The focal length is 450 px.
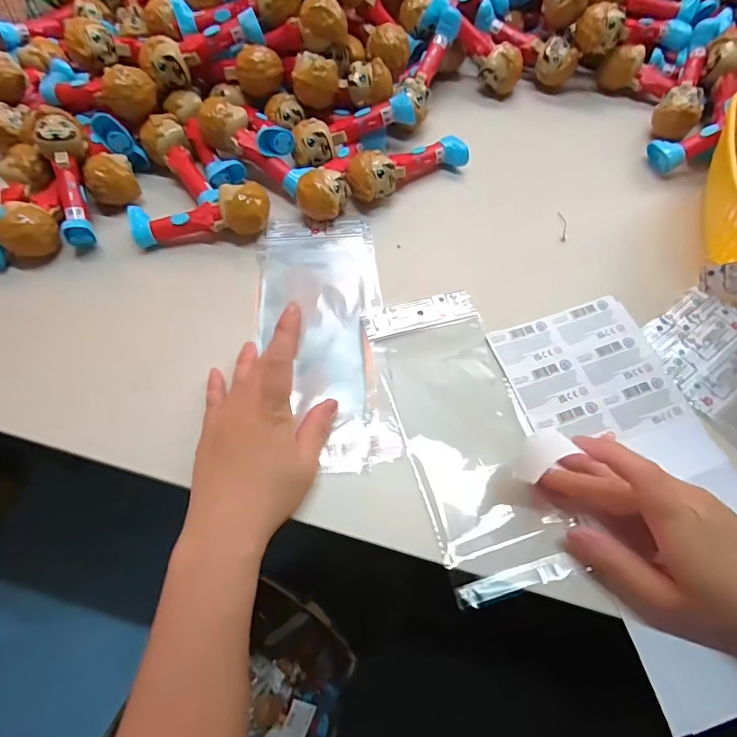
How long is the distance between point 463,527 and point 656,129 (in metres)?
0.477

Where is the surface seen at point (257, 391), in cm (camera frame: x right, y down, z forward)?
(-7.6, 1.6, 30.8)

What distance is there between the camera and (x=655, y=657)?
27.4 cm

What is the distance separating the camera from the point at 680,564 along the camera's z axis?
0.254 meters

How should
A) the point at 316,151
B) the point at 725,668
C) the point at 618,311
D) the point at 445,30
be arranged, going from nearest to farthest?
the point at 725,668 → the point at 618,311 → the point at 316,151 → the point at 445,30

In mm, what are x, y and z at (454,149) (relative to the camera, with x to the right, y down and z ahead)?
(87, -221, 456)

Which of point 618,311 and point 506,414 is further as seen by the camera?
point 618,311

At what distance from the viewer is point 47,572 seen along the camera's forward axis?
3.601 ft

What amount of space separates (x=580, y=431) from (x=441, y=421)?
10.7 cm

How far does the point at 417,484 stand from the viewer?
326mm

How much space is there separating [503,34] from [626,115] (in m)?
0.168

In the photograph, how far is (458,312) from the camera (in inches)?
15.44

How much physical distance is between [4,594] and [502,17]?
147.5 cm

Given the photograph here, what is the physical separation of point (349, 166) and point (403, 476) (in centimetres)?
29.0

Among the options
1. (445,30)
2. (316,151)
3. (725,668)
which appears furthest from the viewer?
(445,30)

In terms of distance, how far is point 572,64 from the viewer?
0.507 metres

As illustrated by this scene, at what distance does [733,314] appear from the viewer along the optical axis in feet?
1.254

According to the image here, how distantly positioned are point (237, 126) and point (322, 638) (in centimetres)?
77.9

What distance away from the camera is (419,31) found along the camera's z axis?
0.513m

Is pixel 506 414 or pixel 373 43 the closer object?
pixel 506 414

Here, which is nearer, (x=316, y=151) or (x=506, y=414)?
(x=506, y=414)

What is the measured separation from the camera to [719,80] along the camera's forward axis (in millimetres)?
467

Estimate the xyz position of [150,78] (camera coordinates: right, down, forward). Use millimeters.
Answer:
(-213, -283, 445)
